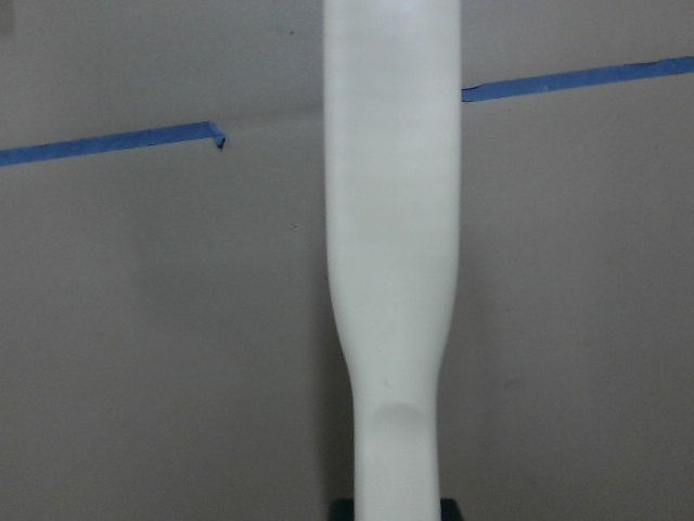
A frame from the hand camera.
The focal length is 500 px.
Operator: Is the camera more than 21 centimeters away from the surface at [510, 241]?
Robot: yes
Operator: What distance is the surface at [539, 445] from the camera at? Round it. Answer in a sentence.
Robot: I'd estimate 29 centimeters.
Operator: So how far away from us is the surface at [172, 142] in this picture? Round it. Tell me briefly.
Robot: Roughly 30 centimeters.
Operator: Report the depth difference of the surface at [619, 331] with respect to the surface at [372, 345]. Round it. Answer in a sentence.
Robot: The gap is 16 centimeters.
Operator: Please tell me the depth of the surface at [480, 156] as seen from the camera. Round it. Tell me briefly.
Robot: Looks like 30 centimeters.
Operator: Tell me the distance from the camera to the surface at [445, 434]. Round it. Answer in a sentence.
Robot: It's 29 centimeters away.
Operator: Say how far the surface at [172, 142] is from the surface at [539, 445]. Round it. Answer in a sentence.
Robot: The distance is about 28 centimeters.
